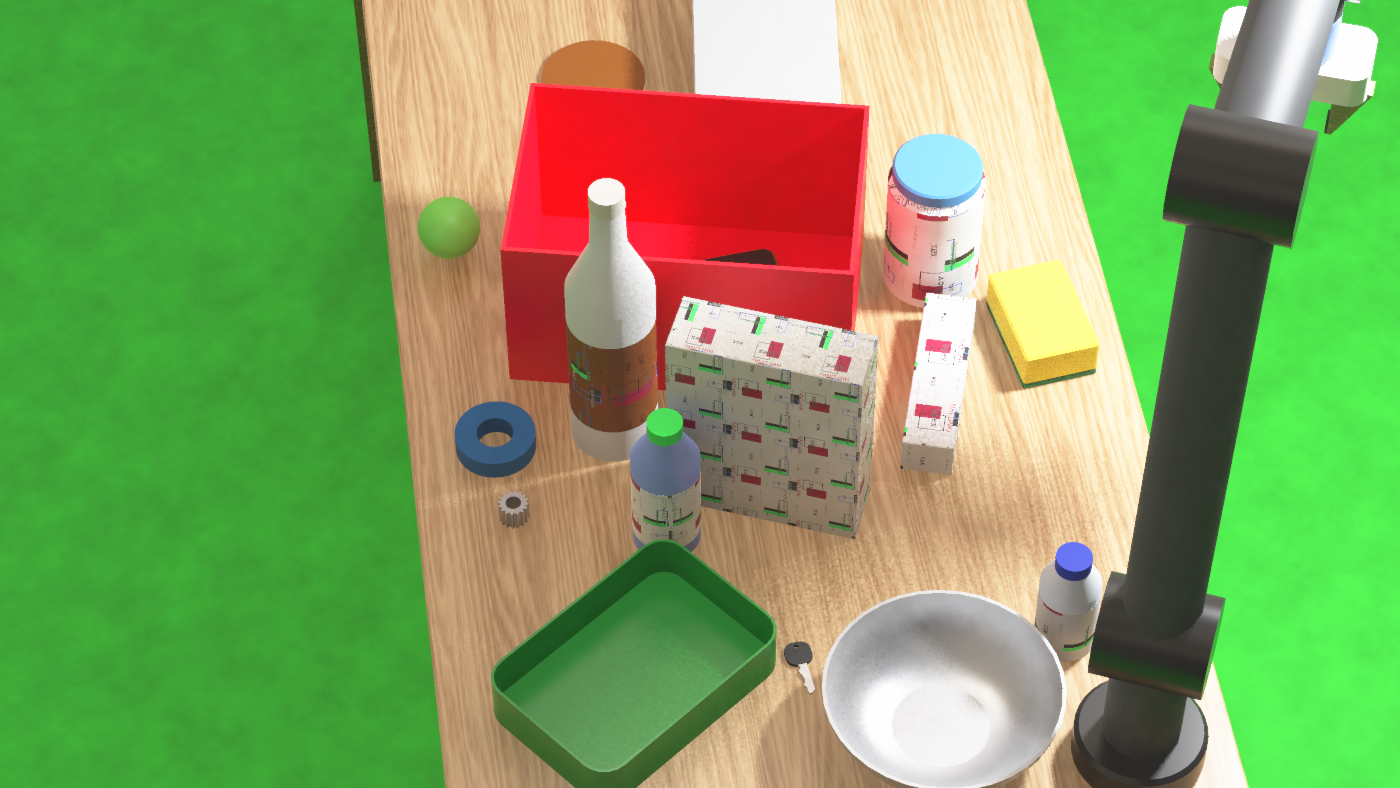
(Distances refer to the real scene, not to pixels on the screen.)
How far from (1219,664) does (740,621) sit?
1091 millimetres

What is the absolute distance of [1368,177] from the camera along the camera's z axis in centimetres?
430.8

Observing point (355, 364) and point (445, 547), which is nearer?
point (445, 547)

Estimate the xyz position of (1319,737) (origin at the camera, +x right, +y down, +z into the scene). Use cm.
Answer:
(67.2, 37.3, 377.4)

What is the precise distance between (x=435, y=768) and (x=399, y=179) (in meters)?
0.80

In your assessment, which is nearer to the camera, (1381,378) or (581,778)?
(581,778)

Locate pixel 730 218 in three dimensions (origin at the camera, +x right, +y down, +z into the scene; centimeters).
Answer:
(2.8, -16.0, 317.5)

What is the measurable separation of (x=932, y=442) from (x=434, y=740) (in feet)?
3.26

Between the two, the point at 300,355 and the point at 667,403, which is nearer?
the point at 667,403

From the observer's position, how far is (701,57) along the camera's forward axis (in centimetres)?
324.2

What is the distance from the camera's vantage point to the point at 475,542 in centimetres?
295.8

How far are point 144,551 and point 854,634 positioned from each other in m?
1.34

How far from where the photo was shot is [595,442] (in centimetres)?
299.9

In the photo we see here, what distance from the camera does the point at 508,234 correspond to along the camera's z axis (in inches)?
116.46

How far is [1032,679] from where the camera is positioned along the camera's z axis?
2.83 m

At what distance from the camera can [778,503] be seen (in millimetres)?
2949

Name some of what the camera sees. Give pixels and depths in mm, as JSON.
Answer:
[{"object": "bottle", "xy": [666, 483], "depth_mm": 2864}, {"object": "sponge", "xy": [1042, 324], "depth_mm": 3059}]

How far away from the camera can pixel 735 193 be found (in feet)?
10.33
